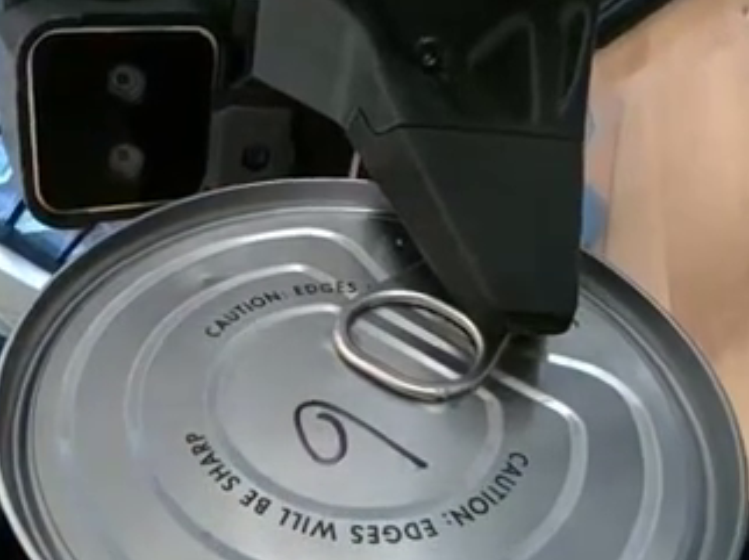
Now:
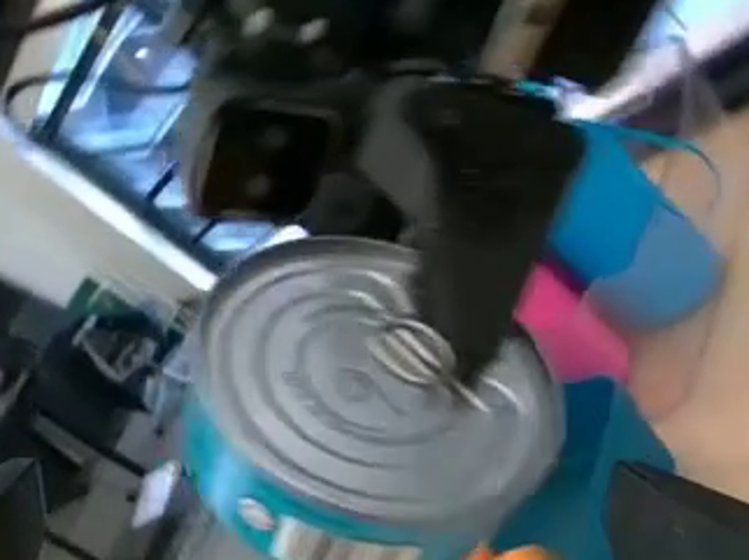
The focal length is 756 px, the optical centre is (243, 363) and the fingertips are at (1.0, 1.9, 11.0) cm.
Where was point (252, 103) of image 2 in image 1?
[79, 25]
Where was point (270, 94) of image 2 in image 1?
[105, 11]
